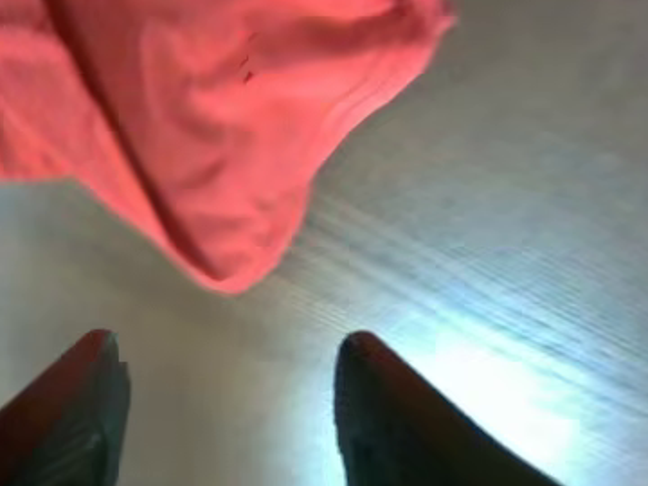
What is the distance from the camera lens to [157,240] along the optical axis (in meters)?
0.264

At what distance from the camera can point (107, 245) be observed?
276mm

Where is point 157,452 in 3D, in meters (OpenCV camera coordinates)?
(-0.096, 0.120, 0.328)

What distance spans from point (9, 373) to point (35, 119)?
6.14 inches

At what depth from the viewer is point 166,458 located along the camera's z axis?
0.328m

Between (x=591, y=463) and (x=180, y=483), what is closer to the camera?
(x=591, y=463)

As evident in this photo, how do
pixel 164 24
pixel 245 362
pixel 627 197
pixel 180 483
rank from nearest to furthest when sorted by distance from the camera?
pixel 164 24
pixel 627 197
pixel 245 362
pixel 180 483

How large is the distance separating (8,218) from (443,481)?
26.9cm

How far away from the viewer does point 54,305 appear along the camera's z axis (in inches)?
11.53

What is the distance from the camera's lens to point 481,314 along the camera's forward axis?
0.907ft

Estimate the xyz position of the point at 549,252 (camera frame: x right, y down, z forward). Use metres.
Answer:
(0.093, 0.004, 0.263)

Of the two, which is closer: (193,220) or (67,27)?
(67,27)

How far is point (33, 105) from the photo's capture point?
0.244 meters

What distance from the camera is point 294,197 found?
25.9cm

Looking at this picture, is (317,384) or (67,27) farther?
(317,384)

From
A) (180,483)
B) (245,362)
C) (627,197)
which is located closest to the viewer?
(627,197)

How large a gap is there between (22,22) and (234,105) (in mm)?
99

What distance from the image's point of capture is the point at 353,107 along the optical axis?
9.15 inches

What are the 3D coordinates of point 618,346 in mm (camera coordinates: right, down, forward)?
(126, 45, 278)

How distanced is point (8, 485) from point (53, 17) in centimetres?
22.8

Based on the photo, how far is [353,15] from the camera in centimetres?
21.6

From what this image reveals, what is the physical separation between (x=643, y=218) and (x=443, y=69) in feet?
0.329

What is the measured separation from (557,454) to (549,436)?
1.1cm
